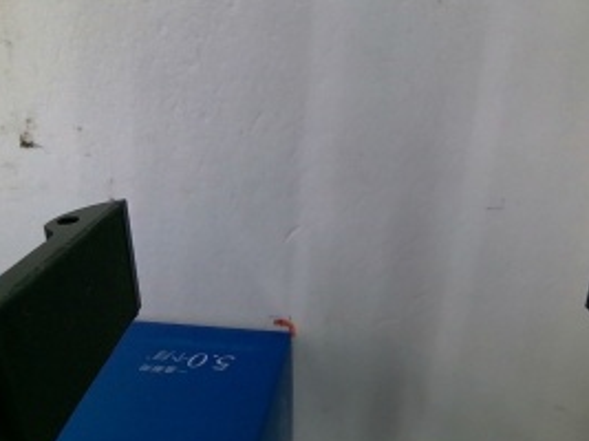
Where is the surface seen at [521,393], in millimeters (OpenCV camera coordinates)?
(99, 76, 205)

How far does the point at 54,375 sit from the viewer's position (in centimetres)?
7.2

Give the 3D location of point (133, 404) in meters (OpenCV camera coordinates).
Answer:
(-0.053, 0.061, 0.161)

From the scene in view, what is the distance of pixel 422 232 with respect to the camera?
193 millimetres

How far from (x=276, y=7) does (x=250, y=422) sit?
0.15m

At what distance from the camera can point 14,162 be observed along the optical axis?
209 millimetres

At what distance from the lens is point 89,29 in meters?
0.19

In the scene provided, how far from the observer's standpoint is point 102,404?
0.530 ft

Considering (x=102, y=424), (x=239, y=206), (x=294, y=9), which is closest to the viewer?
(x=102, y=424)

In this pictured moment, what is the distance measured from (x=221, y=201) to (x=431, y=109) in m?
0.09

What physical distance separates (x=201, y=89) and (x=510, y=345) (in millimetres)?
167

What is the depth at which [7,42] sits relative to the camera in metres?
0.20

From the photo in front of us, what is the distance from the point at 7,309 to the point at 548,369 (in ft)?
0.68

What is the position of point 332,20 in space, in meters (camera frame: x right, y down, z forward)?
(0.014, -0.076, 0.178)

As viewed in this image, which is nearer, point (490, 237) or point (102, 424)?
point (102, 424)

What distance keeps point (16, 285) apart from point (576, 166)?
188 millimetres

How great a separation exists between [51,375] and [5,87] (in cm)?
17.4

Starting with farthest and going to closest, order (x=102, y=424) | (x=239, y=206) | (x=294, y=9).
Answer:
(x=239, y=206), (x=294, y=9), (x=102, y=424)

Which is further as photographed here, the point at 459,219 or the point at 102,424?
the point at 459,219

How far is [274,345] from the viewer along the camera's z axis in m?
0.20

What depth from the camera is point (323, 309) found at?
0.21 m

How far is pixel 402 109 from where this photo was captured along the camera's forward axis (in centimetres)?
18.2

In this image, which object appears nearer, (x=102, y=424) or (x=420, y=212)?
(x=102, y=424)
